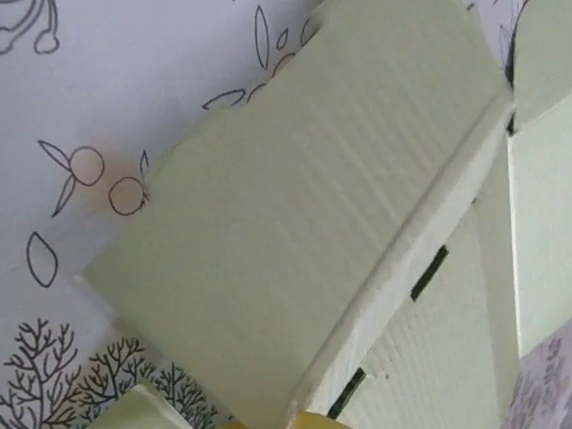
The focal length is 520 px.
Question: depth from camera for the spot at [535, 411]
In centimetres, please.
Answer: 35.0 centimetres.

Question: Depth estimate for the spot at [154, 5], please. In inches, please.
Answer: 3.4 inches.

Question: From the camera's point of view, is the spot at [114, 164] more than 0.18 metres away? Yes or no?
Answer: No.

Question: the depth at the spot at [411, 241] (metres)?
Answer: 0.099 metres.

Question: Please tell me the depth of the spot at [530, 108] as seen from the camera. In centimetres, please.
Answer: 17.3 centimetres.

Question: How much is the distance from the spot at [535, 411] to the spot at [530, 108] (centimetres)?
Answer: 26.2 centimetres.

